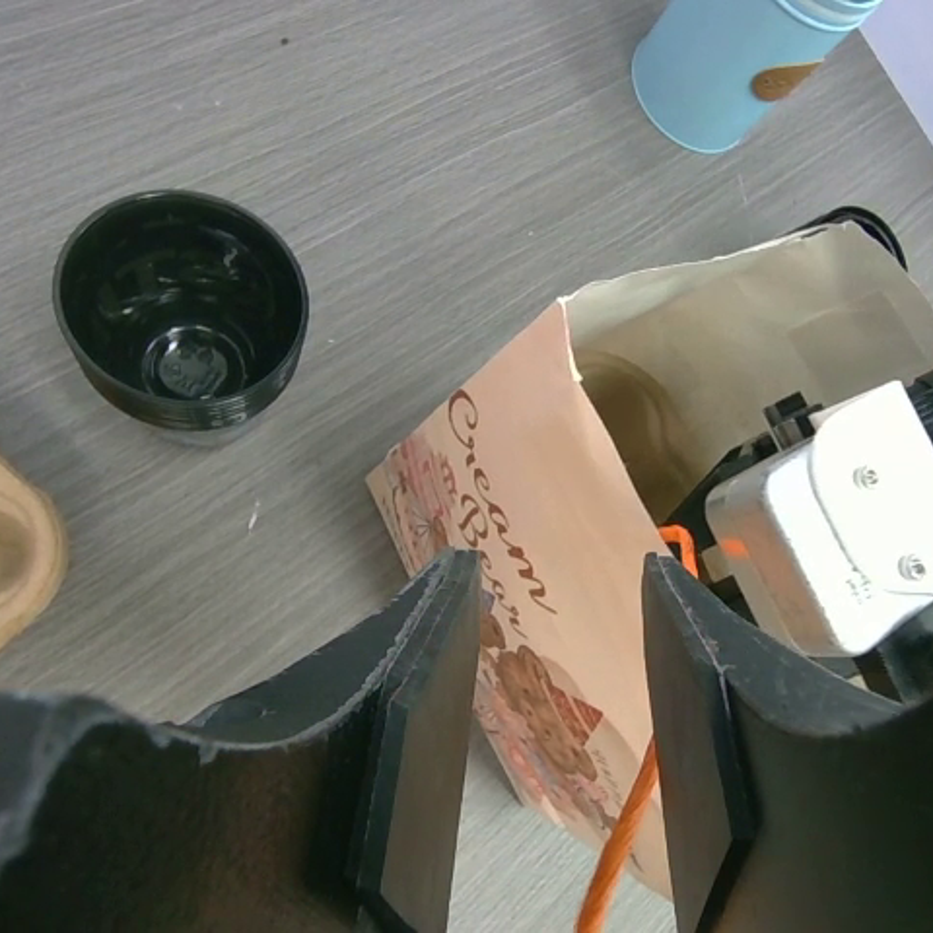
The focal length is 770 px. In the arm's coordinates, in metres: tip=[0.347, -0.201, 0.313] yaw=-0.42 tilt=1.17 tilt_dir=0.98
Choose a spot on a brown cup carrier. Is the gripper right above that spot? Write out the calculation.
Brown cup carrier: at (10, 545)
Going straight down, the gripper lands at: (354, 634)
Offset right in the picture ≈ -0.153 m
Offset up in the picture ≈ 0.032 m
Picture right, in the arm's axes = (cos(yaw), sin(yaw)) = (cos(-0.42), sin(-0.42)) = (0.913, -0.408)
Picture up, in the arm's axes = (-sin(yaw), cos(yaw)) = (0.408, 0.913)
Move = offset right × picture right + offset up × picture up = -0.153 × (0.913, -0.408) + 0.032 × (0.408, 0.913) = (-0.127, 0.092) m
Goal = tip + move = (0.347, -0.201) + (-0.127, 0.092) = (0.220, -0.109) m
Length of the move = √((-0.127)² + 0.092²) = 0.157 m
Lined up (within 0.02 m)? 0.157 ≥ 0.02, so no
